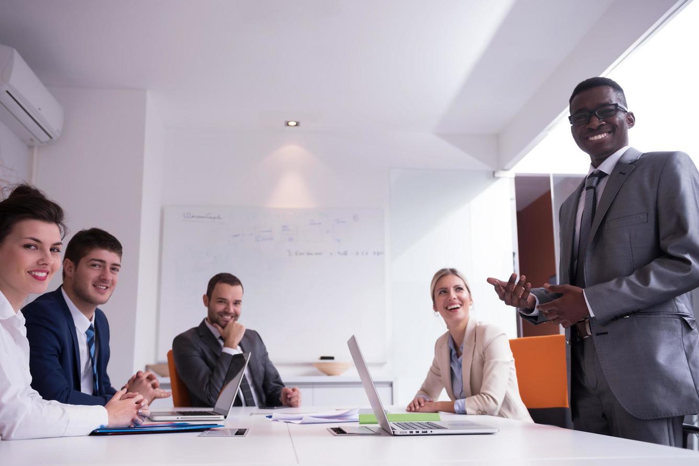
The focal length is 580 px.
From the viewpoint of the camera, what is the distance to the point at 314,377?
181 inches

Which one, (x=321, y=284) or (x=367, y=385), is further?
(x=321, y=284)

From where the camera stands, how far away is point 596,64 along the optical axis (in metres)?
3.65

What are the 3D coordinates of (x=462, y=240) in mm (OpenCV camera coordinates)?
(1039, 73, 5329)

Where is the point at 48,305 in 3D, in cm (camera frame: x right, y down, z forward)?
(-111, 27, 211)

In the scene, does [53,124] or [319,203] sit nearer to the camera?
[53,124]

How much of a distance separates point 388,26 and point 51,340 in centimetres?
272

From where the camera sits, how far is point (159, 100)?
475cm

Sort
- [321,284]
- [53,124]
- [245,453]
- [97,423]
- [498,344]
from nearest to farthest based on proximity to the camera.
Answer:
[245,453]
[97,423]
[498,344]
[53,124]
[321,284]

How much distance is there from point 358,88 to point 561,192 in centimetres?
184

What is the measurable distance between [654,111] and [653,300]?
2466 millimetres

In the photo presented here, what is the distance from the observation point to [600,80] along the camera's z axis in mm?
1879

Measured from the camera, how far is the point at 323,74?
4.32 metres

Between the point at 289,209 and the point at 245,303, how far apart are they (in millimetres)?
908

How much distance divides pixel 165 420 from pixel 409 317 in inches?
140

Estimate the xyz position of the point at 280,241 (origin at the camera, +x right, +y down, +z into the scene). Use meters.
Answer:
(-0.61, 0.08, 5.08)

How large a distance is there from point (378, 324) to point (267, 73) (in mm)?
2289

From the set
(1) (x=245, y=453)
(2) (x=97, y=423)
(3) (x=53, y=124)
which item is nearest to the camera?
(1) (x=245, y=453)

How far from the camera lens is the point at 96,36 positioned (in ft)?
12.5

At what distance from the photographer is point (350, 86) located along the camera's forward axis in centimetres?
452

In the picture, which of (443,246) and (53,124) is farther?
(443,246)

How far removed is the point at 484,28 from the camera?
12.2 feet

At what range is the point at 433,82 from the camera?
447 cm
